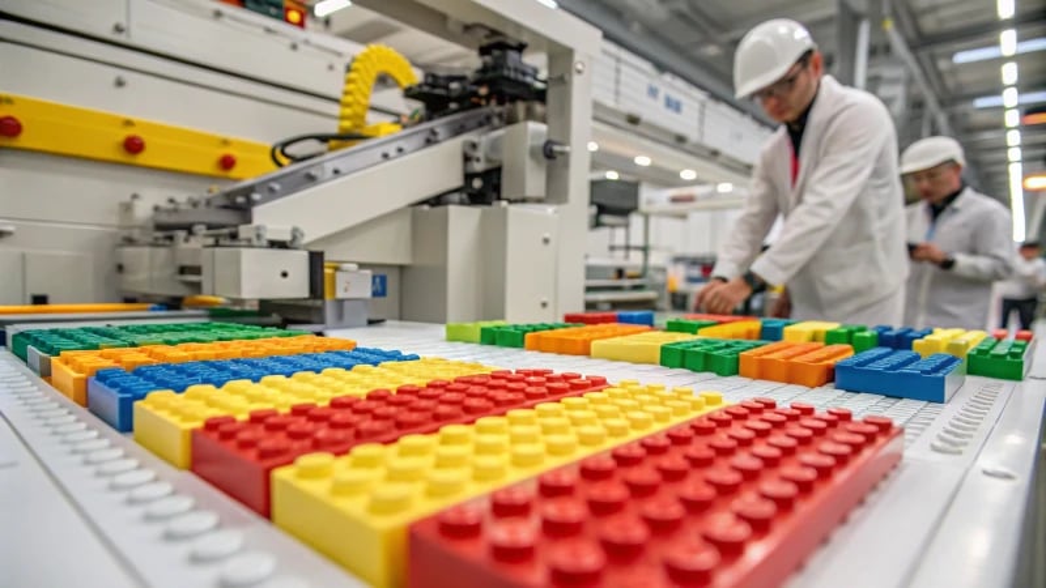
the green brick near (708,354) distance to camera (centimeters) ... 65
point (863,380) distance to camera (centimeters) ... 57
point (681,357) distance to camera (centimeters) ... 66
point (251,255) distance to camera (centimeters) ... 79
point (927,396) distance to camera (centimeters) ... 54
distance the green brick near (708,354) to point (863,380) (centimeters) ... 13
